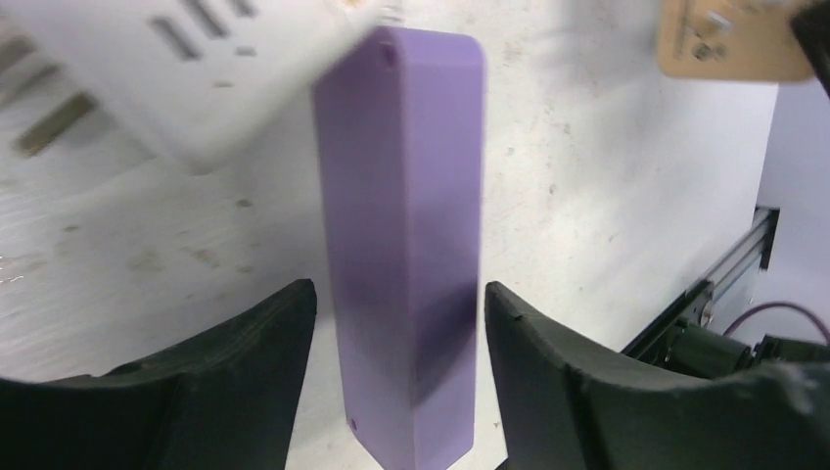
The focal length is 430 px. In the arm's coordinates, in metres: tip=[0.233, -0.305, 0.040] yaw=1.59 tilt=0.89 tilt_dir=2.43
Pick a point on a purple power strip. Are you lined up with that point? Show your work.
Purple power strip: pixel (398, 98)
Going straight down, the gripper lands at: (398, 288)
Error right in the image ≈ -0.016 m
Error up in the image ≈ 0.062 m
Image right, in the arm's axes = (cos(yaw), sin(yaw)) = (cos(1.59), sin(1.59)) = (-0.019, 1.000)
Image up, in the arm's axes = (-sin(yaw), cos(yaw)) = (-1.000, -0.019)
Move = error right · image right + error up · image up = -0.016 · (-0.019, 1.000) + 0.062 · (-1.000, -0.019) = (-0.062, -0.017) m
Target = tip + move = (0.233, -0.305) + (-0.062, -0.017) = (0.171, -0.322) m
Length of the move = √((-0.062)² + (-0.017)²) = 0.064 m
Lined up (within 0.02 m)? 0.064 ≥ 0.02, so no
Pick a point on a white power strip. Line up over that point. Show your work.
White power strip: pixel (191, 66)
Going straight down, the gripper lands at: (398, 288)
Error right in the image ≈ -0.065 m
Error up in the image ≈ 0.065 m
Image right, in the arm's axes = (cos(yaw), sin(yaw)) = (cos(1.59), sin(1.59)) = (-0.019, 1.000)
Image up, in the arm's axes = (-sin(yaw), cos(yaw)) = (-1.000, -0.019)
Move = error right · image right + error up · image up = -0.065 · (-0.019, 1.000) + 0.065 · (-1.000, -0.019) = (-0.064, -0.066) m
Target = tip + move = (0.233, -0.305) + (-0.064, -0.066) = (0.169, -0.371) m
Length of the move = √((-0.064)² + (-0.066)²) = 0.092 m
Already lined up (within 0.02 m)? 0.092 ≥ 0.02, so no
